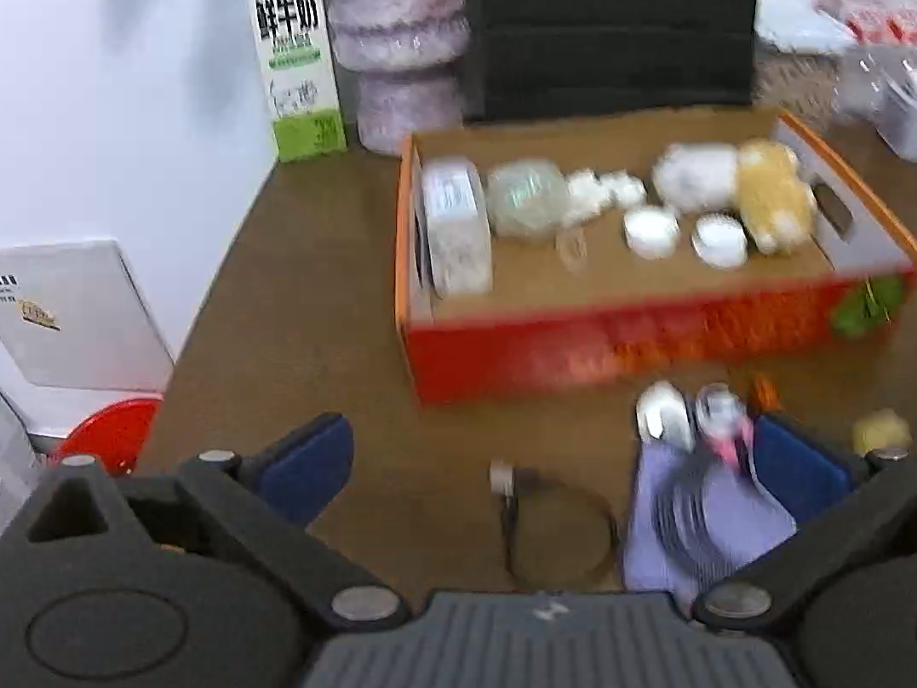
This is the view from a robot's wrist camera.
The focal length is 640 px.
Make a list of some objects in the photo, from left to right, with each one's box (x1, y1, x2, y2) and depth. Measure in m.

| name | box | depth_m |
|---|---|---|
| black cable | [500, 468, 620, 591] | 0.322 |
| purple cloth | [623, 443, 796, 610] | 0.293 |
| white round container | [623, 206, 680, 259] | 0.475 |
| white round container | [692, 215, 748, 269] | 0.464 |
| yellow plush toy | [736, 140, 817, 255] | 0.454 |

